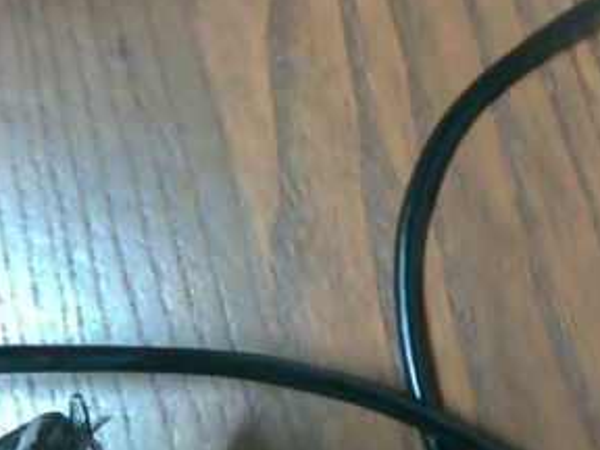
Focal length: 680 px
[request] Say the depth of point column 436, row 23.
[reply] about 0.153 metres
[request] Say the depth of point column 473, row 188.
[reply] about 0.141 metres
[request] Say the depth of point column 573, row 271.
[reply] about 0.135 metres
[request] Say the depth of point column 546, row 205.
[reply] about 0.139 metres
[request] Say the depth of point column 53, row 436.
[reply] about 0.092 metres
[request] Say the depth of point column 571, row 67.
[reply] about 0.147 metres
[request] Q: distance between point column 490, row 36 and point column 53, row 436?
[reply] about 0.119 metres
